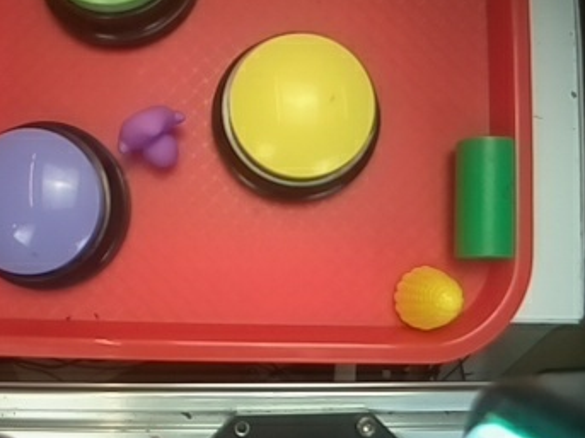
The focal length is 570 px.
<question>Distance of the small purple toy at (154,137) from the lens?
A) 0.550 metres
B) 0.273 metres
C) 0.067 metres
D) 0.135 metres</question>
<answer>B</answer>
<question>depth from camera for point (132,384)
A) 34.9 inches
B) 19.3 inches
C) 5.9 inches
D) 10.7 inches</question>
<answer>D</answer>
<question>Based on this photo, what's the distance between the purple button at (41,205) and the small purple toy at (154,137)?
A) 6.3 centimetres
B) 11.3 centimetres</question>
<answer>A</answer>
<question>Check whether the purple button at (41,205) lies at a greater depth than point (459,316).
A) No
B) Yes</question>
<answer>A</answer>
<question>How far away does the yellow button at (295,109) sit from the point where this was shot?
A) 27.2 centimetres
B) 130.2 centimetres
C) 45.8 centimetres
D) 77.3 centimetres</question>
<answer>A</answer>
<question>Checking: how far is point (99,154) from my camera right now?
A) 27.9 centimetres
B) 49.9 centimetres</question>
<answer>A</answer>
